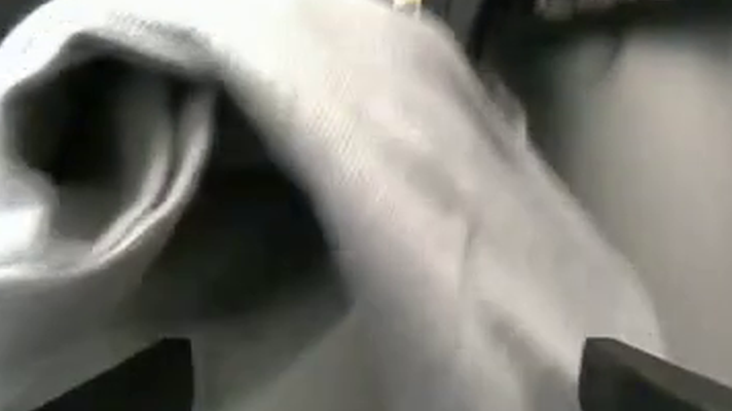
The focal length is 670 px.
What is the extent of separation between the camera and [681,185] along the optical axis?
0.388 meters

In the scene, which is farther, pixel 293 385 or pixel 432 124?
pixel 293 385

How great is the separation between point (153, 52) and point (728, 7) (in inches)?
20.70

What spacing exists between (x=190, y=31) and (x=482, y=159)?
0.174ft

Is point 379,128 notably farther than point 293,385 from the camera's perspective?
No

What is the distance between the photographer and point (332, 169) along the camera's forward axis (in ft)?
0.286

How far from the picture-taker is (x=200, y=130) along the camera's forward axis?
9.1cm

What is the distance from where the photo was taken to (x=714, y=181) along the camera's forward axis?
1.258ft

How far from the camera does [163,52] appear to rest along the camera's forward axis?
85 mm

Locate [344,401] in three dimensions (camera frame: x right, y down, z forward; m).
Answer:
(-0.012, 0.102, 0.341)

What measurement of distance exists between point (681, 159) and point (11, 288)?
0.403 metres

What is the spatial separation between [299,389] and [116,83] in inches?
11.38

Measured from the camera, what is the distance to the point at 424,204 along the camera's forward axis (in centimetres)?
9.6

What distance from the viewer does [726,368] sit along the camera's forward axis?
297mm

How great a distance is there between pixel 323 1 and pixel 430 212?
1.39 inches

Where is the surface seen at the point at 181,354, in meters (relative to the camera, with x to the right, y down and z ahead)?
(-0.028, 0.023, 0.098)

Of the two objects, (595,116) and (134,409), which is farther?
(595,116)

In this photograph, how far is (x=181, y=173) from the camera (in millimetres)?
89

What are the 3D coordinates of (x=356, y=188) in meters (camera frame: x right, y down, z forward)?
(-0.001, -0.002, 0.088)

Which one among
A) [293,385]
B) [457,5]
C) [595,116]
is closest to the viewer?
[457,5]

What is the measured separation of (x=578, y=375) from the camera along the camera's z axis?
0.111 m

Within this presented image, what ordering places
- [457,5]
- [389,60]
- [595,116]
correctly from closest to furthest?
[389,60] < [457,5] < [595,116]

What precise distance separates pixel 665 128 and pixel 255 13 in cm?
39.3
